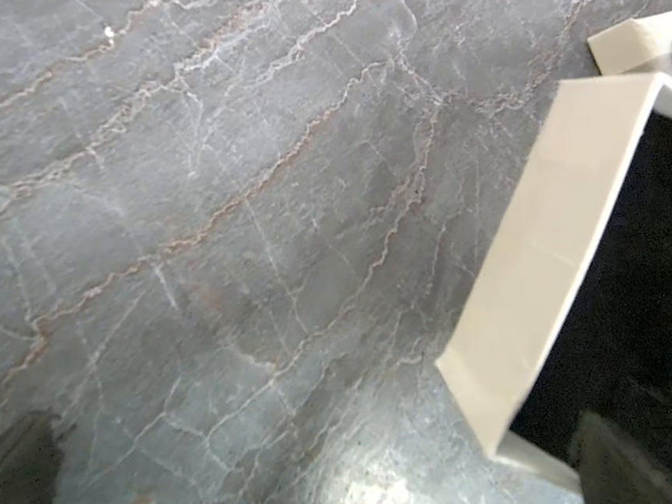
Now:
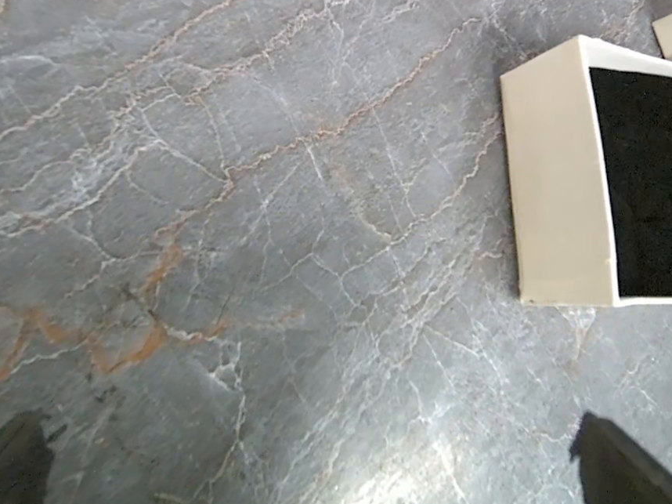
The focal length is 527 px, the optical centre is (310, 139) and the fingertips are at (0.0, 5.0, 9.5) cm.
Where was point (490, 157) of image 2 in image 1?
[402, 234]
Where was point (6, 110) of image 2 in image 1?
out of view
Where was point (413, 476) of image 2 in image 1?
out of view
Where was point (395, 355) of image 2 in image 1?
out of view
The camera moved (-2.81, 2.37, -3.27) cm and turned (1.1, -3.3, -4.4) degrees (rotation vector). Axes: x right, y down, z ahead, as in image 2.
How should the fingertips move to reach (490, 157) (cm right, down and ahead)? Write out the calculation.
Match in image 1: (402, 234)
Lens distortion: small
Without the rotation = (402, 234) rotated by (-1.1, 3.3, 4.4) degrees = (426, 254)
Shift in y = 254 - 157 = 97 px
Pixels from centre = 254 - 139 = 115 px
Depth = (focal length * move down - pixels from centre * move ahead) / shift = (527 * 2.37 - 115 * (-3.27)) / 97 = (1248.99 - (-376.05)) / 97 = 1625.04 / 97 = 16.8 cm
Right of the camera = (x - centre x) * depth / focal length = (490 - 310) * 16.8 / 527 = 5.7 cm
Down from the camera = (y - centre y) * depth / focal length = (157 - 139) * 16.8 / 527 = 0.6 cm
Offset = (right, down, depth) - fingertips = (5.7, 0.6, 16.8) - (0.0, 5.0, 9.5) = (5.7, -4.4, 7.3) cm
Would closing now pinch that exact spot? no
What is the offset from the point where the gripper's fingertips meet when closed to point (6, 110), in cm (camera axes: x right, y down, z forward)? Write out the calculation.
Match in image 1: out of view, so can't triangulate
Depth by eye ~ 12.0 cm
Right of the camera = (x - centre x) * depth / focal length = (6 - 310) * 12.0 / 527 = -6.9 cm
Down from the camera = (y - centre y) * depth / focal length = (110 - 139) * 12.0 / 527 = -0.7 cm
Offset = (right, down, depth) - fingertips = (-6.9, -0.7, 12.0) - (0.0, 5.0, 9.5) = (-6.9, -5.7, 2.5) cm
Would closing now pinch that exact spot? no
